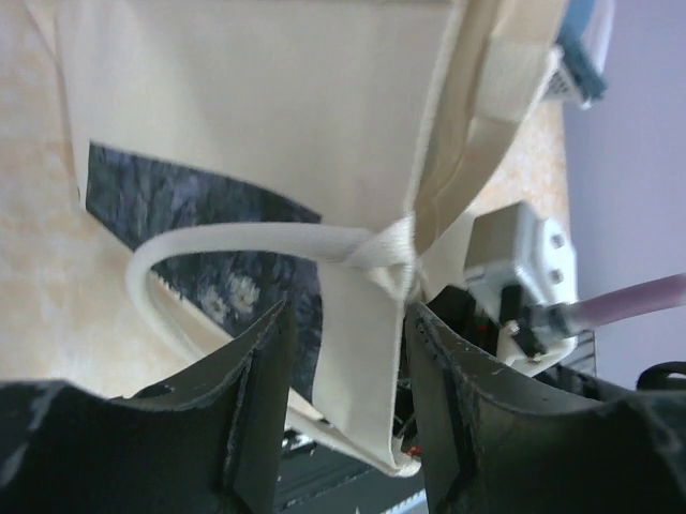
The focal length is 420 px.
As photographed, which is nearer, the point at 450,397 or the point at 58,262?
the point at 450,397

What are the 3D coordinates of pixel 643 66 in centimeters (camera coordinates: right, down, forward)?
(51.8, -33.5, 72.6)

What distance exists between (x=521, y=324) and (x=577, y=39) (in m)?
0.521

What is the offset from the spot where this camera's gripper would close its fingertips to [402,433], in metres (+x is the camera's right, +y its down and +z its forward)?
(0.031, 0.086, 0.101)

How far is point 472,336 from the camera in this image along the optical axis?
0.206 m

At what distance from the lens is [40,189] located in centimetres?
28.2

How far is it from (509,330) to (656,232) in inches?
29.02

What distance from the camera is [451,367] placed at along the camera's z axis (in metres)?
0.090

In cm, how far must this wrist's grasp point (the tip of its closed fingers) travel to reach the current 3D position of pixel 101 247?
24.0

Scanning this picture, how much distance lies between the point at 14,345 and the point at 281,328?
249 mm

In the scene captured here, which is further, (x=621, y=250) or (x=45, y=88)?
(x=621, y=250)

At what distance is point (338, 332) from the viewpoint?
6.55 inches

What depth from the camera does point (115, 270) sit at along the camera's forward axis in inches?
12.16

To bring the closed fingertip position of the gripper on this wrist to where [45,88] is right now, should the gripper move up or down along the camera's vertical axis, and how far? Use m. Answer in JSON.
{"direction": "up", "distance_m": 0.136}

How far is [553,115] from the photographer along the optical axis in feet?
2.490

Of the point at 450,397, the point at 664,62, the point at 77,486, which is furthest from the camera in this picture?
the point at 664,62

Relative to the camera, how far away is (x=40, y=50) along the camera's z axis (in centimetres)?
28.5

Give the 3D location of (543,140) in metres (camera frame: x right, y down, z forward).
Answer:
(0.344, -0.206, 0.731)

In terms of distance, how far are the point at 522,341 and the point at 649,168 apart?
750 mm

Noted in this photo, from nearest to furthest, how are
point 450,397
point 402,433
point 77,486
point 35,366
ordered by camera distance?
1. point 77,486
2. point 450,397
3. point 402,433
4. point 35,366

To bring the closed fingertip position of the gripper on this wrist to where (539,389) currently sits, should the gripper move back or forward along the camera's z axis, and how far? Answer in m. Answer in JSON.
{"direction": "back", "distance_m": 0.071}

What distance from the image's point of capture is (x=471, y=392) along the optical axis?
0.247 feet

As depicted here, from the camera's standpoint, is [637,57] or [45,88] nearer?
[45,88]

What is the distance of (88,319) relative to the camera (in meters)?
0.297

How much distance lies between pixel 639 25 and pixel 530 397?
36.39 inches

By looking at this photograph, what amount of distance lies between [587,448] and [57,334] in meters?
0.333

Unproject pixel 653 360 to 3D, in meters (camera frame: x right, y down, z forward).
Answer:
(0.543, 0.183, 0.738)
